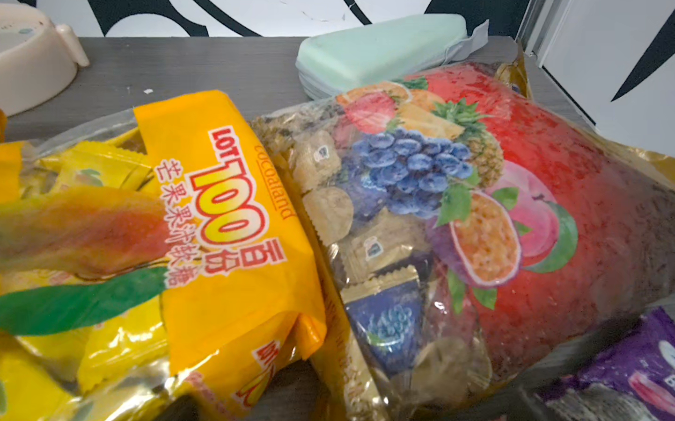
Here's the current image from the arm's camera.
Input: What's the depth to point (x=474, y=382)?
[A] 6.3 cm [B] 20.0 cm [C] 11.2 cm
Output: C
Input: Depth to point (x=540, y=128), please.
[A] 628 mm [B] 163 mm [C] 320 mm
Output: B
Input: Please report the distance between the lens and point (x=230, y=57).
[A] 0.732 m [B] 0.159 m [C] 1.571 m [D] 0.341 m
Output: D
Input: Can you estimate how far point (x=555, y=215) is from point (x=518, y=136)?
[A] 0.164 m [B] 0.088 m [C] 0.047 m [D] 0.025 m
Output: C
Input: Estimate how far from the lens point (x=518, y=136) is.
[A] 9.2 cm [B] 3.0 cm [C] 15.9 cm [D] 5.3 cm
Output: C
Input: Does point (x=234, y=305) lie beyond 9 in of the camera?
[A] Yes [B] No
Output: B
